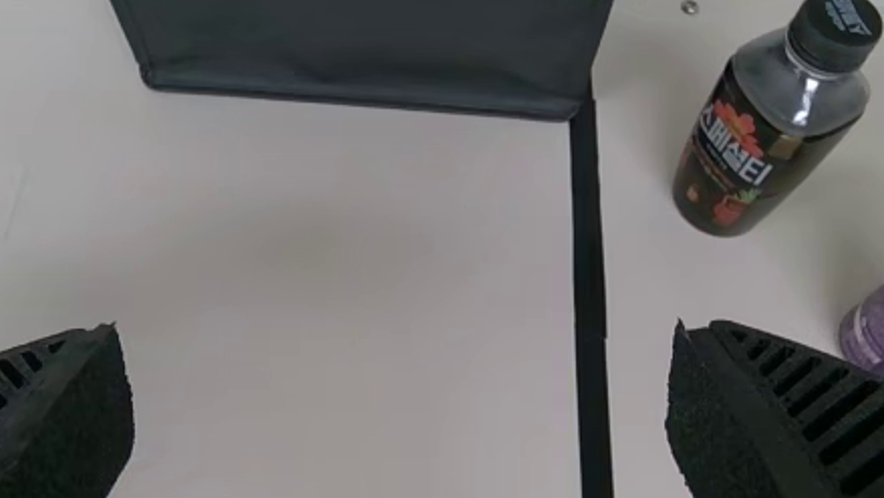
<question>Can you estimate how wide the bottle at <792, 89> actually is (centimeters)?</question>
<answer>About 7.1 centimeters across.</answer>
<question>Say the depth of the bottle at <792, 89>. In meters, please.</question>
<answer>The bottle at <792, 89> sits about 0.401 meters away.</answer>
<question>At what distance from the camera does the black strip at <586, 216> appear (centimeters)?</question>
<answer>About 51.1 centimeters.</answer>
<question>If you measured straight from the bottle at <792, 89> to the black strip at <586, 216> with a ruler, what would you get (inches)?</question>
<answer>Close to 5.9 inches.</answer>
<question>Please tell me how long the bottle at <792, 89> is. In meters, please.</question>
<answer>That's around 0.165 meters.</answer>
